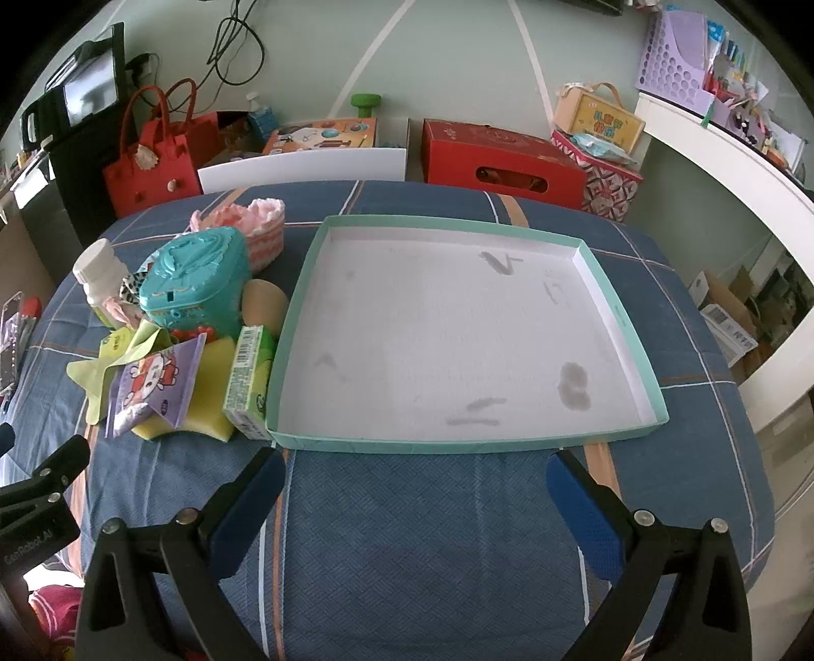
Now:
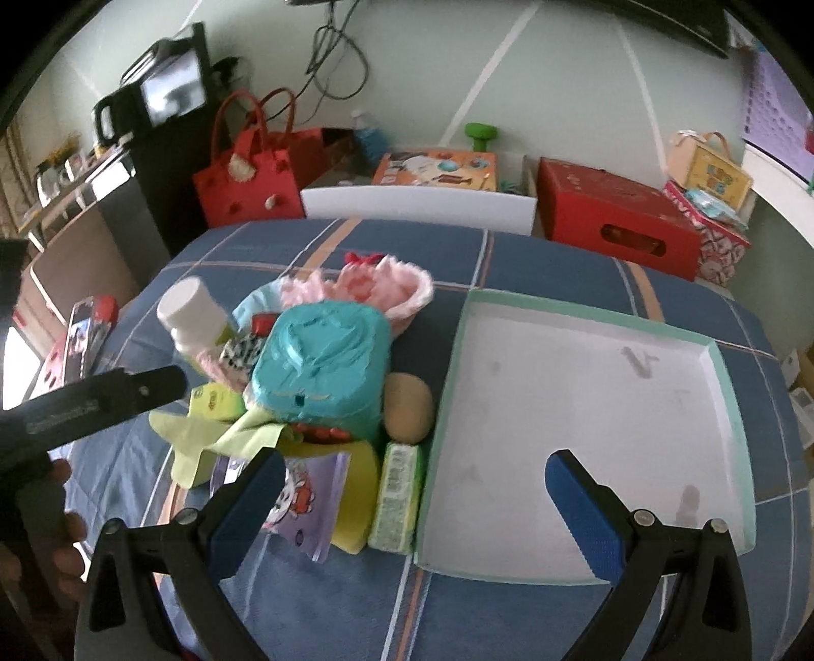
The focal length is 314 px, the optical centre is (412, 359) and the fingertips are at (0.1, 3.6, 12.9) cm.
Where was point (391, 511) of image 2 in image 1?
[239, 378]
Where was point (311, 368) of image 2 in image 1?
[179, 272]
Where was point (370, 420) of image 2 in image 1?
[228, 313]
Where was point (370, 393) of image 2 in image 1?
[221, 279]
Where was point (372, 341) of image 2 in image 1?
[226, 246]
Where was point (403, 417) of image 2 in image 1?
[257, 312]
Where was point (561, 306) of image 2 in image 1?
[414, 220]
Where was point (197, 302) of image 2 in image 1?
[104, 256]
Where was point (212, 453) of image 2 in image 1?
[111, 369]
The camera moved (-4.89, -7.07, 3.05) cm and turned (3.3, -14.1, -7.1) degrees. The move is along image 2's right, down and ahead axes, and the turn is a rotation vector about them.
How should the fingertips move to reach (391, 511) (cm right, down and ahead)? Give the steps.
Match in image 1: (239, 378)
Lens distortion: too large to triangulate
Estimated depth ≈ 15.4 cm
Right of the camera ≈ -1.1 cm
Down from the camera ≈ 8.2 cm
From the fingertips = (right, down, depth) - fingertips = (-1.1, 8.2, 15.4) - (0.1, 3.6, 12.9) = (-1.2, 4.6, 2.5) cm
Is that point where the fingertips would close? no
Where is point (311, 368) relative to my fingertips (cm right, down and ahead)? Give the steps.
Match in image 1: (179, 272)
Lens distortion: too large to triangulate
Estimated depth ≈ 17.0 cm
Right of the camera ≈ -5.6 cm
Down from the camera ≈ 0.6 cm
From the fingertips = (right, down, depth) - fingertips = (-5.6, 0.6, 17.0) - (0.1, 3.6, 12.9) = (-5.7, -3.0, 4.1) cm
Is that point where the fingertips would close? no
